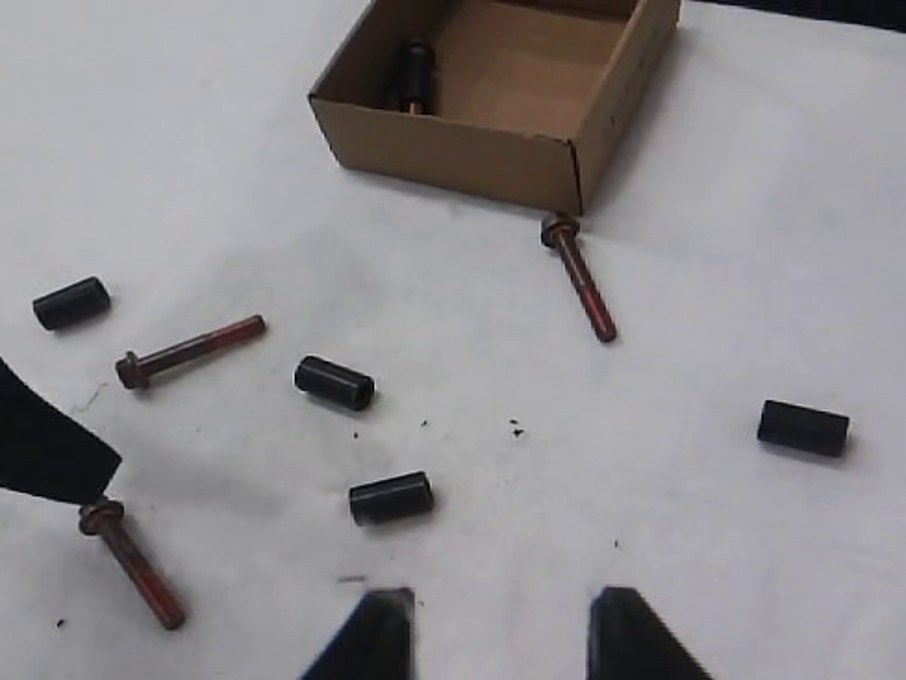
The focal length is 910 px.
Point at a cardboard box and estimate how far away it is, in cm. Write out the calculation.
Location: (456, 156)
Endpoints: (312, 110), (638, 110)
Span in the image = 638 - 312 = 326 px
Actual span: about 17.3 cm
Depth = focal length * actual span / span in the image = 910 * 17.3 / 326 = 48.3 cm
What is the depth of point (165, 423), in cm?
44.9
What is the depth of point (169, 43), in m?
0.596
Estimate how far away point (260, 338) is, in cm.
46.5
